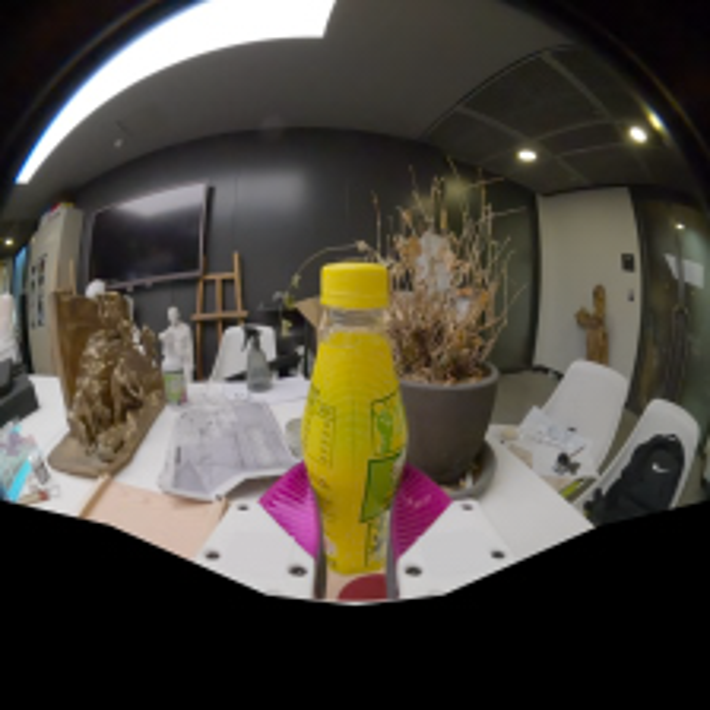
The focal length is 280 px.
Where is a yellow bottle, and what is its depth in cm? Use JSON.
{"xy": [353, 432], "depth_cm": 10.3}
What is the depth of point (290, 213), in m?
2.188
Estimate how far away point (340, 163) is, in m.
2.173
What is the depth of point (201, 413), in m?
0.653
